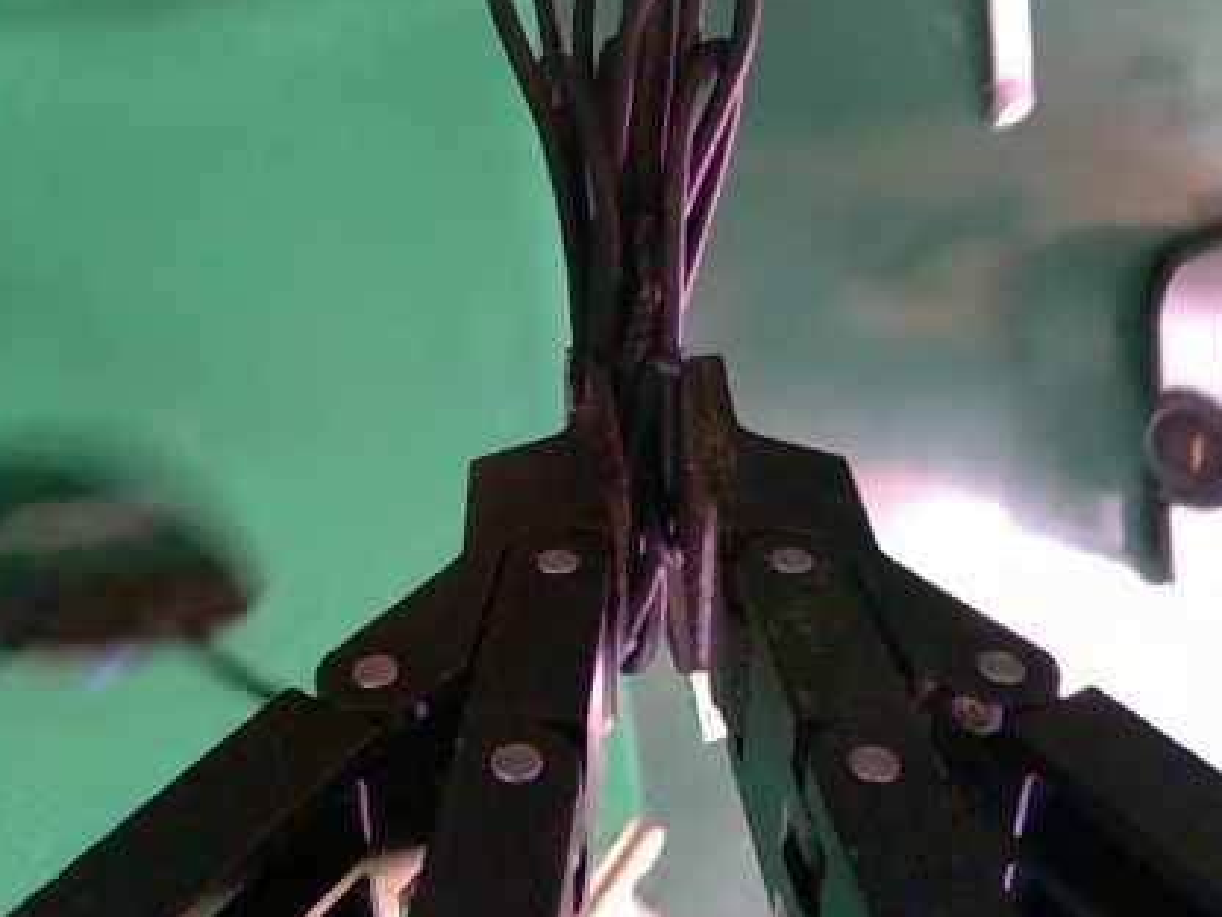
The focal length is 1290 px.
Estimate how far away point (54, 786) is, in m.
0.394
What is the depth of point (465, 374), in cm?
45.8
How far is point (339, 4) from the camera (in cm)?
41.7
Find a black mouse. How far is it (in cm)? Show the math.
Pixel: (69, 554)
Endpoints: (73, 658), (104, 452)
Apparent size = sqrt((104 - 73)^2 + (658 - 452)^2) = 208 px
Actual size ≈ 6.4 cm
Distance from the camera = focal length * actual size / apparent size = 1290 * 6.4 / 208 = 39.7 cm
